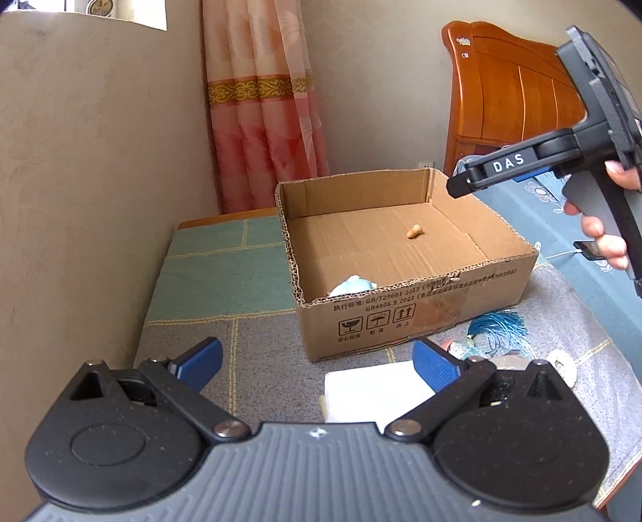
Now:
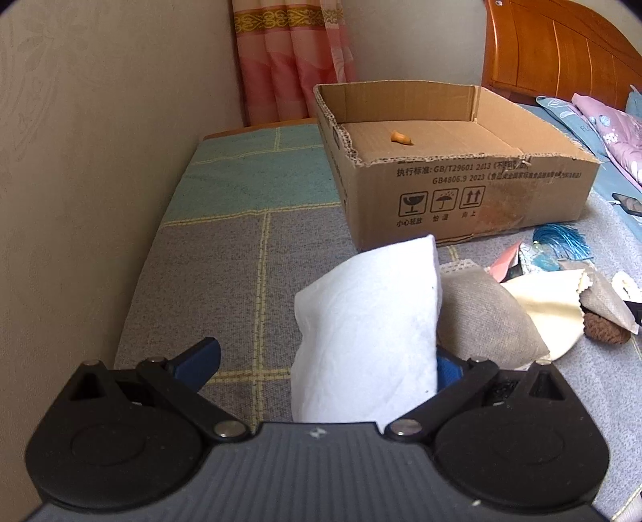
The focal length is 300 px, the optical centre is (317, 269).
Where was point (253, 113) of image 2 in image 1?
[226, 185]
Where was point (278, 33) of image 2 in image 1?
[249, 105]
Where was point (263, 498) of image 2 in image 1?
on the gripper
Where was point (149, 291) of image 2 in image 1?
hidden
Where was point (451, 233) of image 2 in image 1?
[388, 339]
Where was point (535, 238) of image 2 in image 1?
[470, 331]
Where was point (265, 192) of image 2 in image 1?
[233, 296]
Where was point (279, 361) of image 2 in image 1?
hidden
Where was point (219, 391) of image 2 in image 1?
hidden
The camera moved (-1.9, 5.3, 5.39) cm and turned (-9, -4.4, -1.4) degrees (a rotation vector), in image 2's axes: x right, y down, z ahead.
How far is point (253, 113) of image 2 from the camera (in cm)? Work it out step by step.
Same point in image 1: (226, 185)
Lens distortion: too large to triangulate
Depth by eye ~ 72.9 cm
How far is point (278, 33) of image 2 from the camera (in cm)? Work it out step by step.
Same point in image 1: (249, 105)
Lens distortion: too large to triangulate
Depth by eye ~ 58.6 cm
